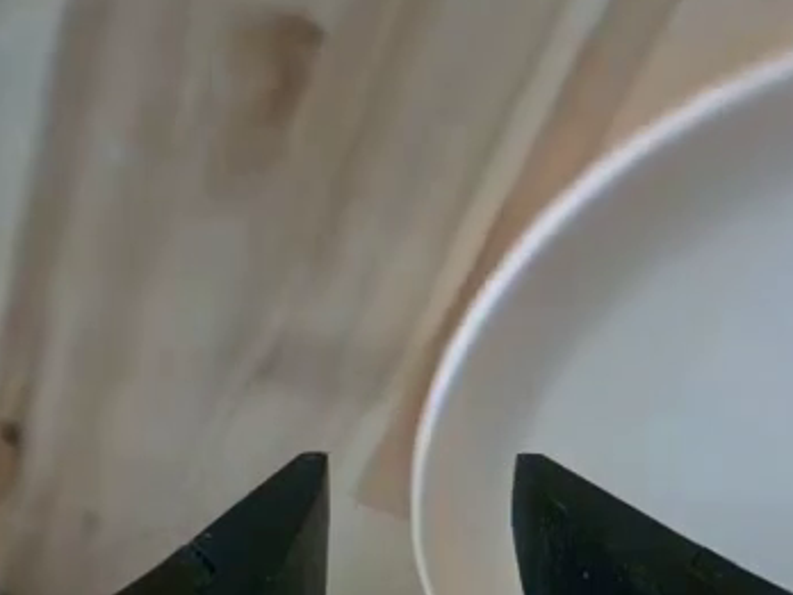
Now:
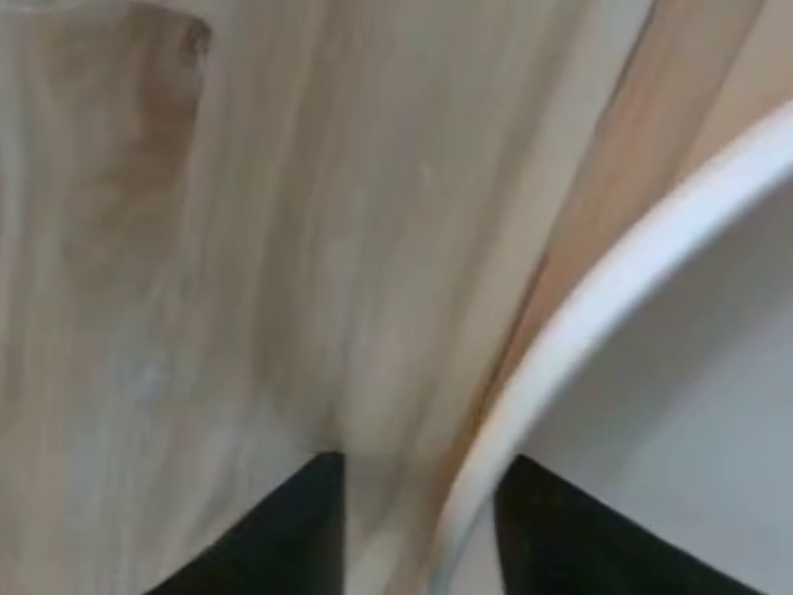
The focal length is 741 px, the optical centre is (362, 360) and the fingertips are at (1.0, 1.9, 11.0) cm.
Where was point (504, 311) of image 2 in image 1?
[475, 246]
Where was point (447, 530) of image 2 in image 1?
[435, 391]
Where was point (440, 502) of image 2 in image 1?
[431, 373]
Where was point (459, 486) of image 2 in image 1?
[445, 362]
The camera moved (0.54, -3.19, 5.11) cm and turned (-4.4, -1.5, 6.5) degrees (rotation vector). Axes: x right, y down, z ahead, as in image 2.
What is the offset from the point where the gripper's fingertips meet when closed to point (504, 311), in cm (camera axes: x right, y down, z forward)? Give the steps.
Match in image 1: (475, 246)
Lens distortion: small
Without the rotation = (475, 246) rotated by (4.4, 1.5, -6.5) degrees = (480, 173)
Parallax in y = 173 − 311 = -138 px
Pixels from centre = 173 − 360 = -187 px
Depth = (focal length × move down − pixels from centre × move ahead) / parallax = (741 × (-3.19) − (-187) × 5.11) / (-138) = (-2363.79 − (-955.57)) / (-138) = -1408.22 / (-138) = 10.2 cm
Right of the camera = (x − centre x) × depth / focal length = (504 − 362) × 10.2 / 741 = 2.0 cm
Down from the camera = (y − centre y) × depth / focal length = (311 − 360) × 10.2 / 741 = -0.7 cm
From the fingertips = (right, down, depth) − fingertips = (2.0, -0.7, 10.2) − (1.0, 1.9, 11.0) = (1.0, -2.6, -0.8) cm
Between the fingers? no
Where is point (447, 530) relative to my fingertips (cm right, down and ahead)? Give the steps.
Match in image 1: (435, 391)
Lens distortion: small
Without the rotation = (435, 391) rotated by (4.4, 1.5, -6.5) degrees = (454, 325)
Parallax in y = 325 − 530 = -205 px
Pixels from centre = 325 − 360 = -35 px
Depth = (focal length × move down − pixels from centre × move ahead) / parallax = (741 × (-3.19) − (-35) × 5.11) / (-205) = (-2363.79 − (-178.85)) / (-205) = -2184.94 / (-205) = 10.7 cm
Right of the camera = (x − centre x) × depth / focal length = (447 − 362) × 10.7 / 741 = 1.2 cm
Down from the camera = (y − centre y) × depth / focal length = (530 − 360) × 10.7 / 741 = 2.5 cm
From the fingertips = (right, down, depth) − fingertips = (1.2, 2.5, 10.7) − (1.0, 1.9, 11.0) = (0.2, 0.6, -0.3) cm
Between the fingers? yes
